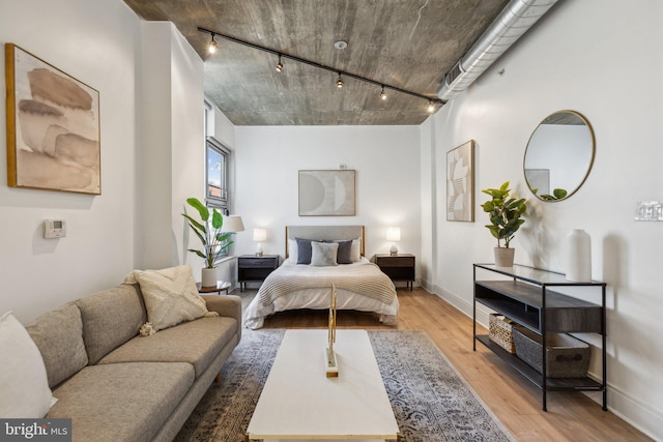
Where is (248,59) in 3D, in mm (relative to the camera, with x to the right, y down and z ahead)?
(-915, -1774, 3285)

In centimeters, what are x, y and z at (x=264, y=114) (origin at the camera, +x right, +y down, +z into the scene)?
(-110, -175, 491)

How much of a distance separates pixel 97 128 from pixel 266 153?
345 cm

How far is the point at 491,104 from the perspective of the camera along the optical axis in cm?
332

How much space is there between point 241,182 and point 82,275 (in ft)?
11.9

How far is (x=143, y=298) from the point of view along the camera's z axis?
2168 mm

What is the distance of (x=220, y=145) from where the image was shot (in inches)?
198

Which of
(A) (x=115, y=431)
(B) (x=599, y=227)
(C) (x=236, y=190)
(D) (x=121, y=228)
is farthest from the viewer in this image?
(C) (x=236, y=190)

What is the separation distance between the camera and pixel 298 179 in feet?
18.1

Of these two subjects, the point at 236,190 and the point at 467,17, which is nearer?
the point at 467,17

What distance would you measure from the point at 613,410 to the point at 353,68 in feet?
12.2

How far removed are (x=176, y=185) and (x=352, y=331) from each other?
2101 mm

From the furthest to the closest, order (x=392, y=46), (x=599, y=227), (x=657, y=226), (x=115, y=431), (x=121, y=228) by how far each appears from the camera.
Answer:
(x=392, y=46) → (x=121, y=228) → (x=599, y=227) → (x=657, y=226) → (x=115, y=431)

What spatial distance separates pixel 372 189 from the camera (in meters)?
5.57

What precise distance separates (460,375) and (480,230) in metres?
1.79

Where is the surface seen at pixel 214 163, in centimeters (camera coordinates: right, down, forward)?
(-193, -96, 496)

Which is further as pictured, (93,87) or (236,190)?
(236,190)

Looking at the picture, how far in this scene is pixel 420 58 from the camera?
329 cm

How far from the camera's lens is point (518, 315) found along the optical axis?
7.55ft

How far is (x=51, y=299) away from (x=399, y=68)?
376cm

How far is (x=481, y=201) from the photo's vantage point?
3582mm

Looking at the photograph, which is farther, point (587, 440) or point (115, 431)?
point (587, 440)

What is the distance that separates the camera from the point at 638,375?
180cm
